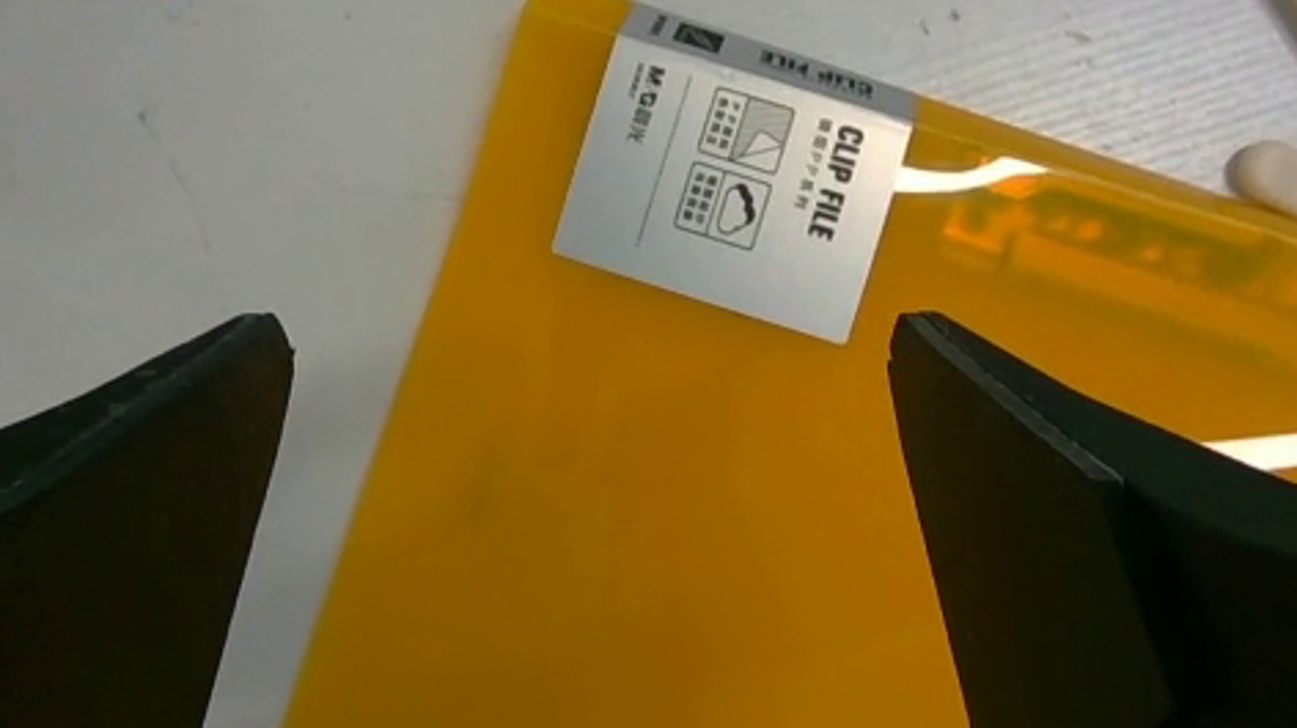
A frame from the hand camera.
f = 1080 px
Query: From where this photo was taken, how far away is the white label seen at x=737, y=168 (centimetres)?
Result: ~24.1 centimeters
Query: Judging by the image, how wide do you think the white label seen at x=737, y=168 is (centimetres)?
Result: ~6.9 centimeters
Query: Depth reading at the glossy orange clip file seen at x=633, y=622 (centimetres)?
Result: ~24.7 centimeters
